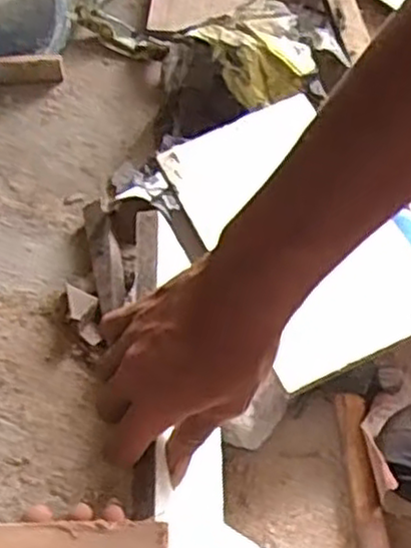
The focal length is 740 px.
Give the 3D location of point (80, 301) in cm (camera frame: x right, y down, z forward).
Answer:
(-11.1, 2.5, 66.4)

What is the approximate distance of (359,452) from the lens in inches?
23.17

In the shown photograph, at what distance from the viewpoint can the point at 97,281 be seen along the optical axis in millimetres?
684

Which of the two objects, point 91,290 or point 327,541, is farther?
point 91,290

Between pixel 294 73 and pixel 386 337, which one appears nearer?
pixel 386 337

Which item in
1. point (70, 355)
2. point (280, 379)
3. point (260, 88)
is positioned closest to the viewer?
point (280, 379)

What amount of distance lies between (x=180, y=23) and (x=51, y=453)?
0.468m

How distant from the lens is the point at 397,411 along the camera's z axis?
24.31 inches

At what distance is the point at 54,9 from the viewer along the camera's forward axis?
0.803 metres

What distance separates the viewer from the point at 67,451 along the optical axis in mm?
626

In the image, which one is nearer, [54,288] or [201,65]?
[54,288]

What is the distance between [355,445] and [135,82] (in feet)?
1.485

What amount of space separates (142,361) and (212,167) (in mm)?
301

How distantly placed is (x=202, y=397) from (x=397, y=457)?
25.6 cm

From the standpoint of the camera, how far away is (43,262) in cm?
71.3

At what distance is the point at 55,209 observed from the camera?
0.741m

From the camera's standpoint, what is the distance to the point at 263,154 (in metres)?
0.663

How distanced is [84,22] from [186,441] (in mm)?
579

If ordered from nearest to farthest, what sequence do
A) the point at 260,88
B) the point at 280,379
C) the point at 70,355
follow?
1. the point at 280,379
2. the point at 70,355
3. the point at 260,88

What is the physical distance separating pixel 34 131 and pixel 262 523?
1.516 feet

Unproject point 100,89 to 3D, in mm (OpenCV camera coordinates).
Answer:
(-112, -196, 814)

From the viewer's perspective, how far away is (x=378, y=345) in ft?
1.887

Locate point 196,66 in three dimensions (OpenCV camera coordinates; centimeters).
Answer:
(-0.9, -21.4, 79.1)
